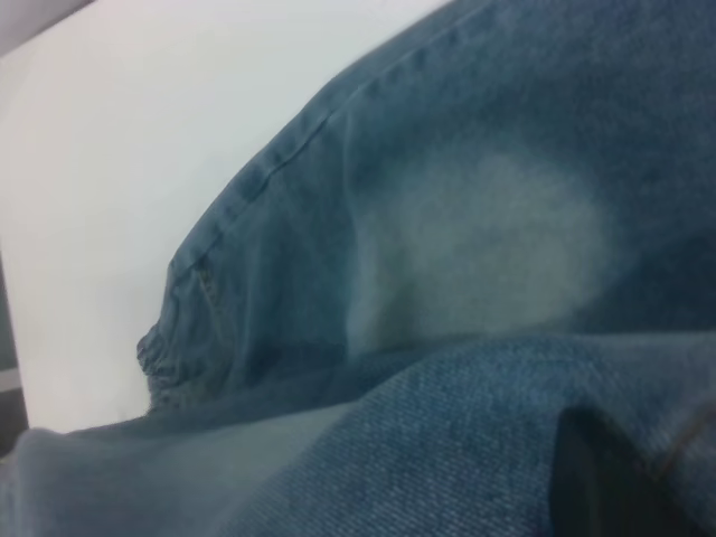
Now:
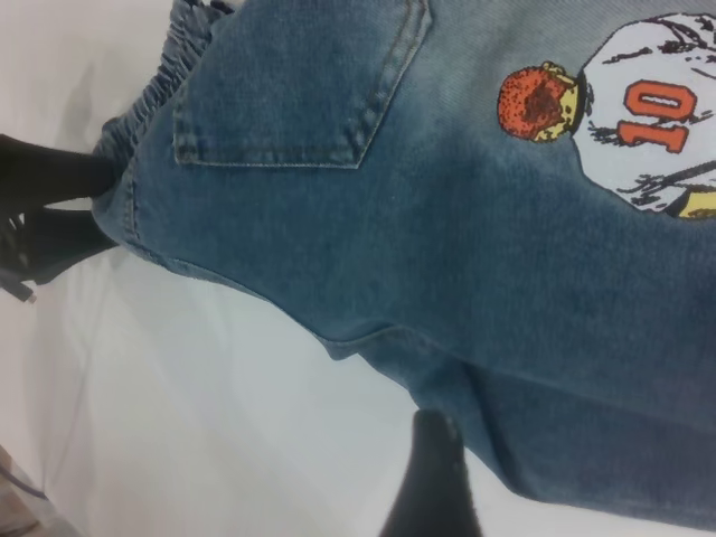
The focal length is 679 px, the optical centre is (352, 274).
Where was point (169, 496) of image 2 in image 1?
out of view
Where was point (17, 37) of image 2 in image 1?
[39, 258]
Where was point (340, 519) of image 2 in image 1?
out of view
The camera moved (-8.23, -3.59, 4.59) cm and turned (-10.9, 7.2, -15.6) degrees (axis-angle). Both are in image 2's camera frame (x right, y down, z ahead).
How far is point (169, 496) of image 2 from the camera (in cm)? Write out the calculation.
Same point in image 1: out of view, so can't triangulate
Estimated depth ≈ 49.4 cm
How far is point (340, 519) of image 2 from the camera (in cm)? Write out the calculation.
Same point in image 1: out of view, so can't triangulate
Estimated depth ≈ 38.3 cm
